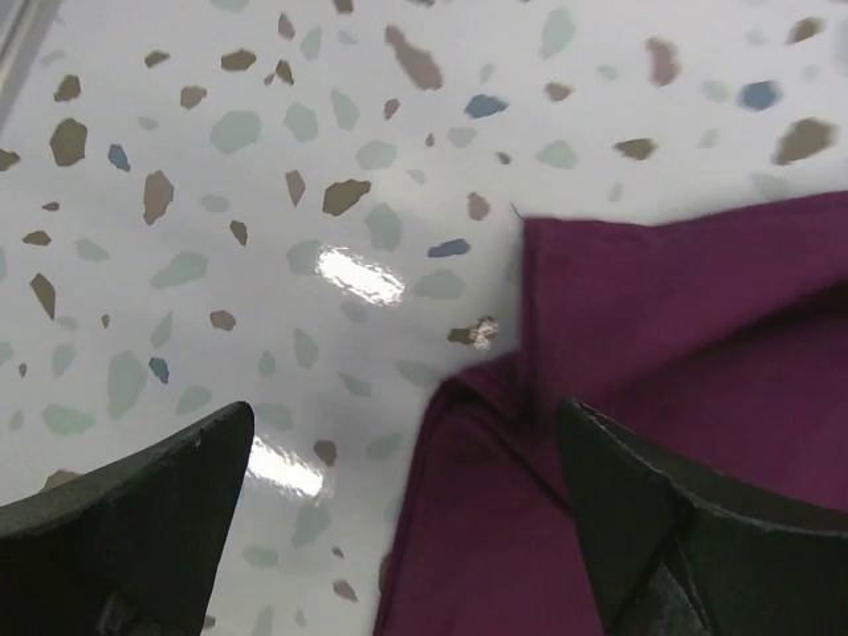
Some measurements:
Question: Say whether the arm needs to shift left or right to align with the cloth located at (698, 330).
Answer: Right.

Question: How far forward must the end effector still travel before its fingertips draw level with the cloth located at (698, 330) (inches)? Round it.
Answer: 2 inches.

